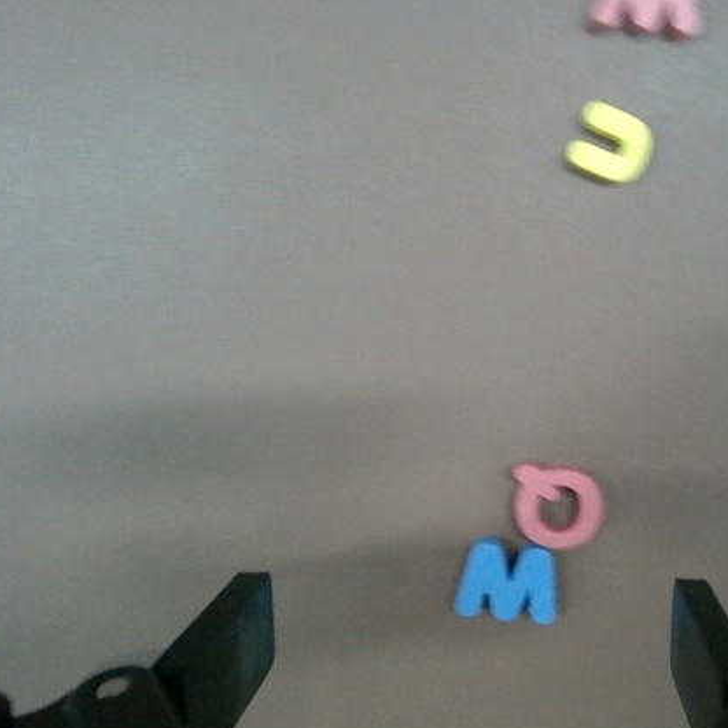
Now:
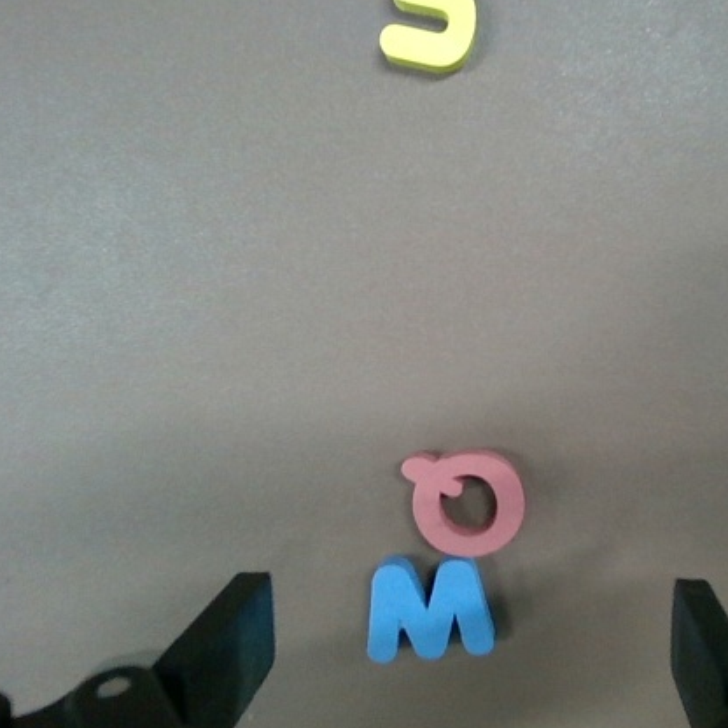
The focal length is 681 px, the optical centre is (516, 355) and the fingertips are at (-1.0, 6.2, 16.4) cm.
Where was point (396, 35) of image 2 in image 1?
[578, 147]
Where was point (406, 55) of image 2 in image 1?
[583, 163]
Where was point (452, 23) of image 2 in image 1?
[625, 149]
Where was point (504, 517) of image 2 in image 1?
[585, 523]
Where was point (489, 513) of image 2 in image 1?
[571, 517]
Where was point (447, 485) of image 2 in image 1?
[546, 490]
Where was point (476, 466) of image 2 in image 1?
[571, 480]
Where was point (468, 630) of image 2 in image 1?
[536, 604]
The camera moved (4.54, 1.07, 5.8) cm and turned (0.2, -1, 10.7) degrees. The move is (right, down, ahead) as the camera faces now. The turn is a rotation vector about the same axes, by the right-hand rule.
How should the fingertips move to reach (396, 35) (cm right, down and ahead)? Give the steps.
Match in image 1: (578, 147)
Lens distortion: small
Without the rotation = (578, 147) rotated by (-0.2, 1, -10.7) degrees = (550, 140)
Disparity in x = 550 − 396 = 154 px
Pixels from centre = 550 − 516 = 34 px
Depth = (focal length × move right − pixels from centre × move ahead) / disparity = (681 × 4.54 − 34 × 5.8) / 154 = (3091.74 − 197.2) / 154 = 2894.54 / 154 = 18.8 cm
Right of the camera = (x − centre x) × depth / focal length = (396 − 516) × 18.8 / 681 = -3.3 cm
Down from the camera = (y − centre y) × depth / focal length = (35 − 355) × 18.8 / 681 = -8.8 cm
From the fingertips = (right, down, depth) − fingertips = (-3.3, -8.8, 18.8) − (-1.0, 6.2, 16.4) = (-2.3, -15.0, 2.4) cm
Between the fingers? no
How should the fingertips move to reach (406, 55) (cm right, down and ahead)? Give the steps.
Match in image 1: (583, 163)
Lens distortion: small
Without the rotation = (583, 163) rotated by (-0.2, 1, -10.7) degrees = (558, 155)
Disparity in x = 558 − 406 = 152 px
Pixels from centre = 558 − 516 = 42 px
Depth = (focal length × move right − pixels from centre × move ahead) / disparity = (681 × 4.54 − 42 × 5.8) / 152 = (3091.74 − 243.6) / 152 = 2848.14 / 152 = 18.7 cm
Right of the camera = (x − centre x) × depth / focal length = (406 − 516) × 18.7 / 681 = -3.0 cm
Down from the camera = (y − centre y) × depth / focal length = (55 − 355) × 18.7 / 681 = -8.2 cm
From the fingertips = (right, down, depth) − fingertips = (-3.0, -8.2, 18.7) − (-1.0, 6.2, 16.4) = (-2.0, -14.4, 2.3) cm
Between the fingers? no
